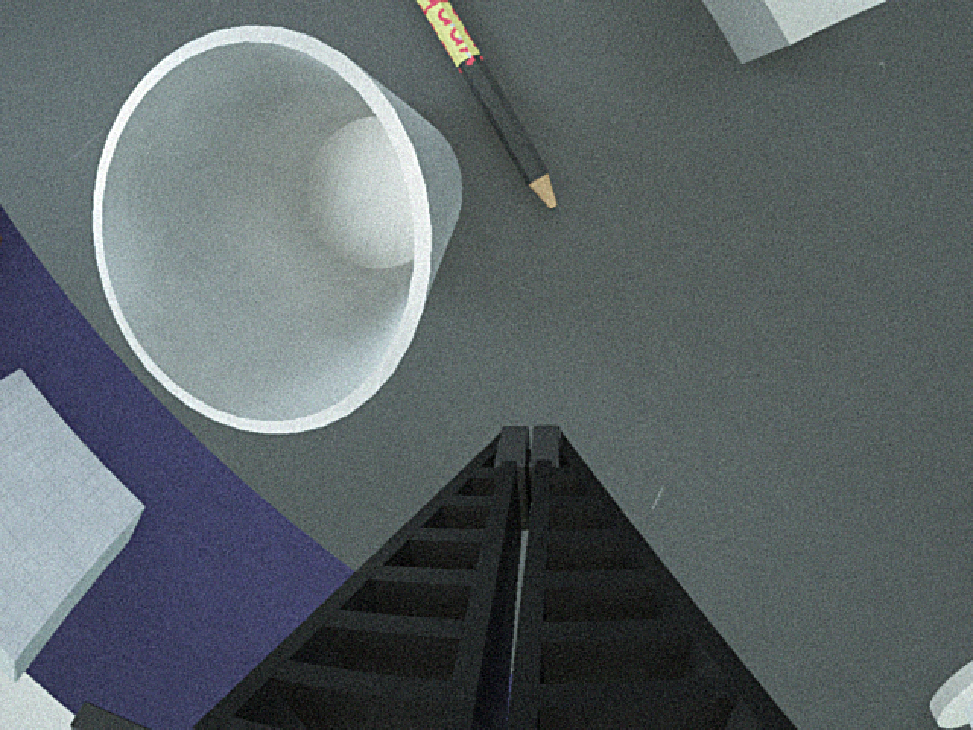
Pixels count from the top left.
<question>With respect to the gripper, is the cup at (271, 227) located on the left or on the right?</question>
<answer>left</answer>
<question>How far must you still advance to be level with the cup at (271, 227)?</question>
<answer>approx. 4.0 centimeters</answer>
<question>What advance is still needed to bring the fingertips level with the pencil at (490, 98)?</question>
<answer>approx. 5.8 centimeters</answer>
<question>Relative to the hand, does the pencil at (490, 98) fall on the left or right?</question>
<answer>left</answer>
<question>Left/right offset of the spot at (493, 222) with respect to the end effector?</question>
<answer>1.6 centimeters left</answer>
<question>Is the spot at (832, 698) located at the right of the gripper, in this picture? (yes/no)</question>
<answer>yes</answer>
